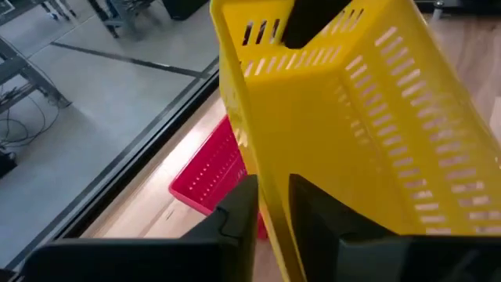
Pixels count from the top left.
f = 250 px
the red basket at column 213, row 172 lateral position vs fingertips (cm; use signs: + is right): -6.0
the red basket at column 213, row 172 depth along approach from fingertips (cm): 19.3
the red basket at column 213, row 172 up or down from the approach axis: down
